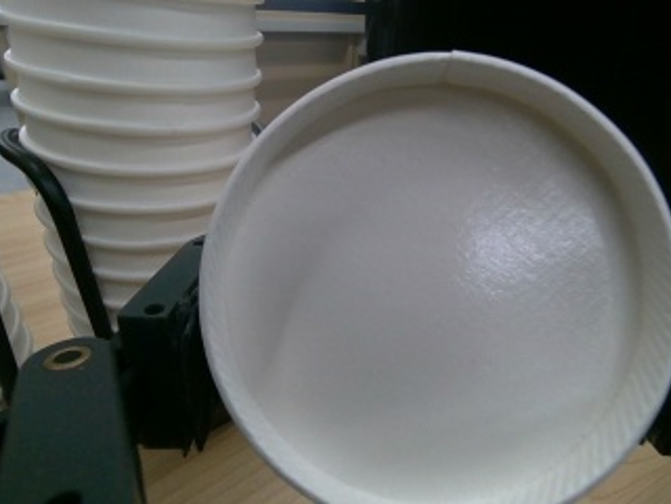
1. How far back from the lens is the spot at pixel 91,211?
16.2 cm
2. Is the spot at pixel 87,267 more remote from the camera than the spot at pixel 365,425? Write 1 for yes and 0 for no.
1
3. Depth of the spot at pixel 87,255 from the viewer?
17.0 cm
4. Is it more than 200 cm from the camera to the spot at pixel 563,76? Write 1 for yes and 0 for no.
0
5. Let me check the distance from the spot at pixel 244,421 to the spot at pixel 87,255.
12.6 cm
